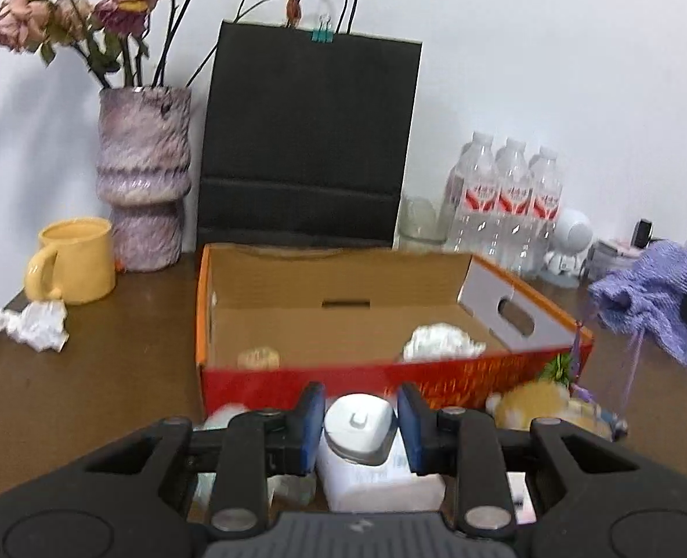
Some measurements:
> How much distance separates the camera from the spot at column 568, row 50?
Roughly 23.5 in.
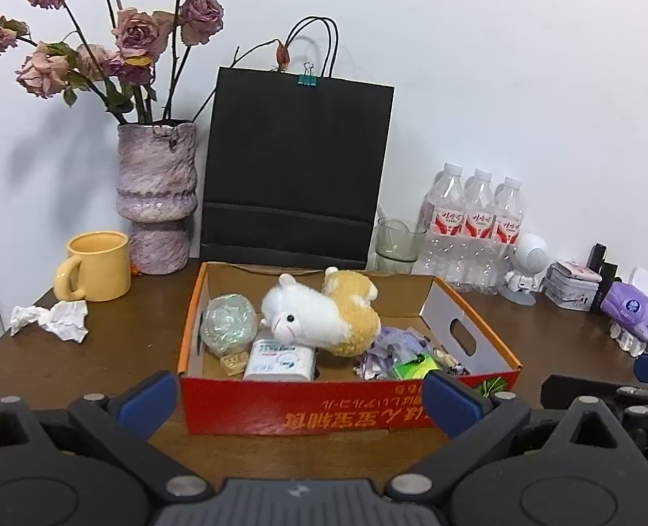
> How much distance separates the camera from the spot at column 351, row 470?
Roughly 11.6 in.
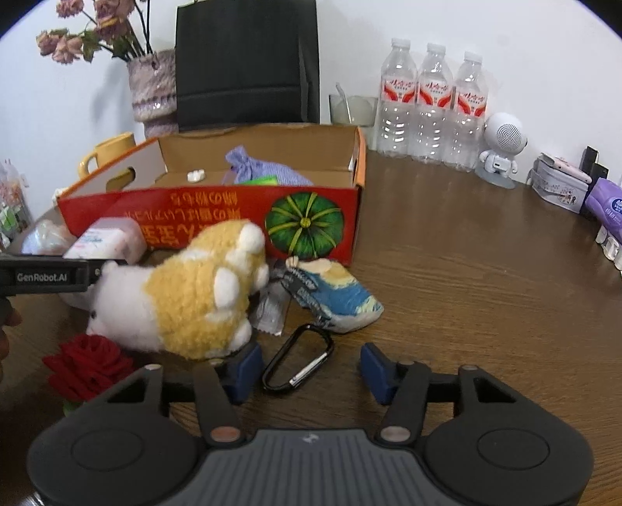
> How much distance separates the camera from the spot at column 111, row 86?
Roughly 20.6 in.
